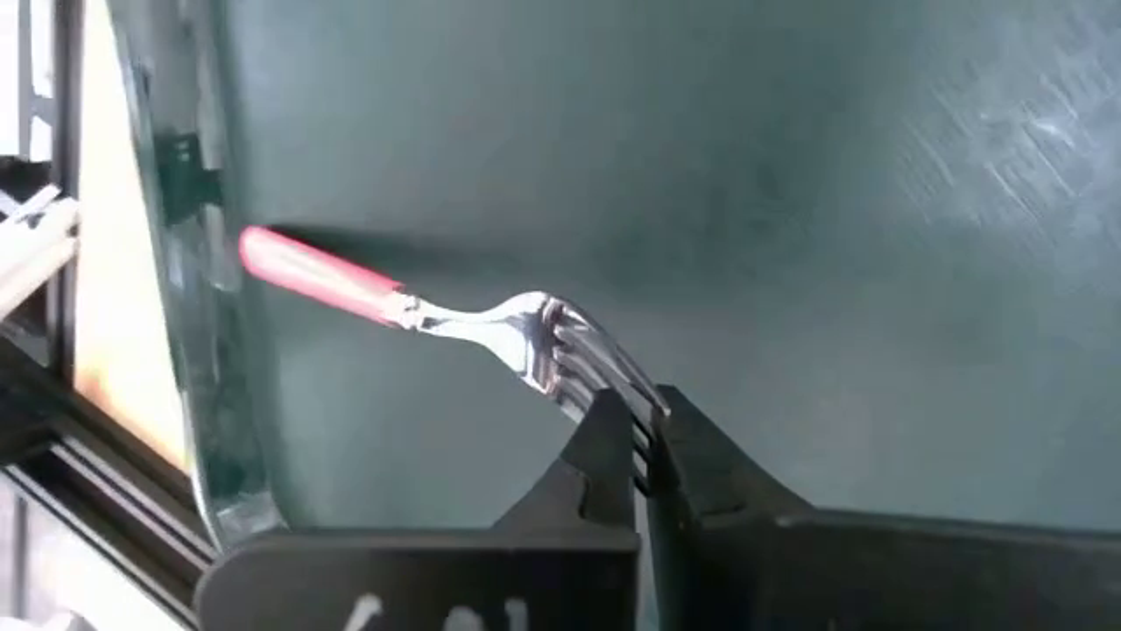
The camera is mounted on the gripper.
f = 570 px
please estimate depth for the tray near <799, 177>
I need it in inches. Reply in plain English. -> The z-distance from the camera to the tray near <799, 177> is 5.6 inches.
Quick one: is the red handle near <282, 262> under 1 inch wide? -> yes
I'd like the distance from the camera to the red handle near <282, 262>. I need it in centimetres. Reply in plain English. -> From the lens, the red handle near <282, 262> is about 19.2 centimetres away.
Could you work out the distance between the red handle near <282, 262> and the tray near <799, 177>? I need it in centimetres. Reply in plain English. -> The red handle near <282, 262> and the tray near <799, 177> are 16.3 centimetres apart.
